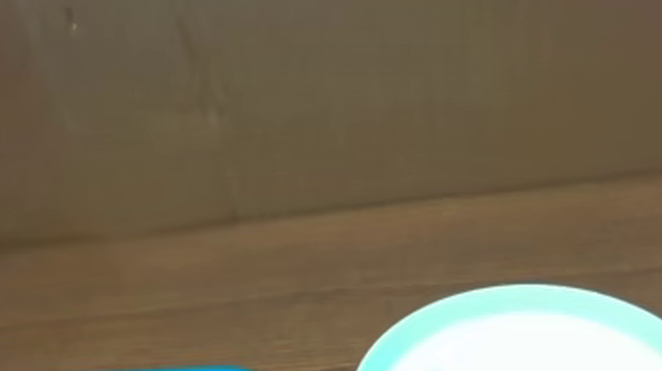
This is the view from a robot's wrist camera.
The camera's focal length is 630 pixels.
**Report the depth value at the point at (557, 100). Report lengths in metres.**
roughly 0.564 metres

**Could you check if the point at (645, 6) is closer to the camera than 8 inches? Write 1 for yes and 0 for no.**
0

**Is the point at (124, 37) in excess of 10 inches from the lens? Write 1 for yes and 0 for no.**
1

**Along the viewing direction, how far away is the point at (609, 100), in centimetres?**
roughly 55.9 centimetres

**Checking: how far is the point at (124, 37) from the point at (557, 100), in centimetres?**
roughly 39.8 centimetres

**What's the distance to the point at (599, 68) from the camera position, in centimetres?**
roughly 54.9 centimetres

